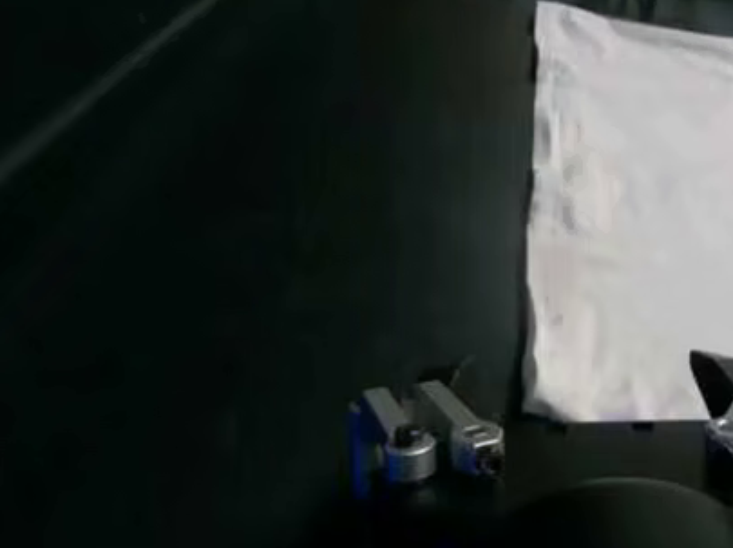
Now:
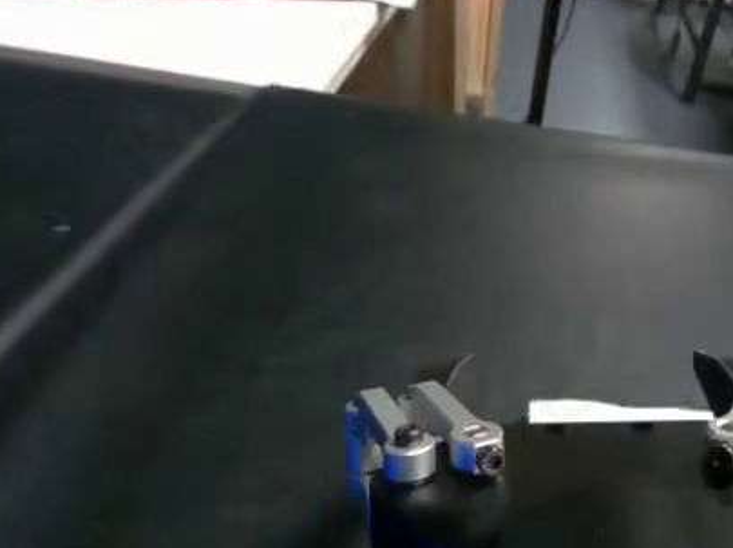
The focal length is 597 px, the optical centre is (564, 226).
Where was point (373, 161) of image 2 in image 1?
[368, 1]
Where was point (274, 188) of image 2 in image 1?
[292, 9]
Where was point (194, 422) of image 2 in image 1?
[260, 123]
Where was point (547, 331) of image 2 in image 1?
[510, 103]
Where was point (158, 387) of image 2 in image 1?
[229, 105]
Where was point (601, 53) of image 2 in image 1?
hidden
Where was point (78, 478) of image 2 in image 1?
[187, 141]
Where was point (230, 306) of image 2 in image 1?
[272, 69]
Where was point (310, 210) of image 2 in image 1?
[323, 24]
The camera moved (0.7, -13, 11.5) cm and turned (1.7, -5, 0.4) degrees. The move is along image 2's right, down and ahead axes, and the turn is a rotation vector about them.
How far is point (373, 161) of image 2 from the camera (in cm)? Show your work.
Same point in image 1: (368, 1)
Lens distortion: small
Corrected for the turn = (368, 1) rotated by (-1.7, 5, -0.4) degrees = (425, 27)
Shift in y = 27 - 161 = -134 px
Pixels from centre = 27 - 226 = -199 px
Depth = (focal length * move down - pixels from centre * move ahead) / shift = (597 * (-13) - (-199) * 11.5) / (-134) = (-7761 - (-2288.5)) / (-134) = -5472.5 / (-134) = 40.8 cm
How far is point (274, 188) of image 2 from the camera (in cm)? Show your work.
Same point in image 1: (292, 9)
Lens distortion: small
Corrected for the turn = (292, 9) rotated by (-1.7, 5, -0.4) degrees = (354, 38)
Shift in y = 38 - 188 = -150 px
Pixels from centre = 38 - 226 = -188 px
Depth = (focal length * move down - pixels from centre * move ahead) / shift = (597 * (-13) - (-188) * 11.5) / (-150) = (-7761 - (-2162)) / (-150) = -5599 / (-150) = 37.3 cm
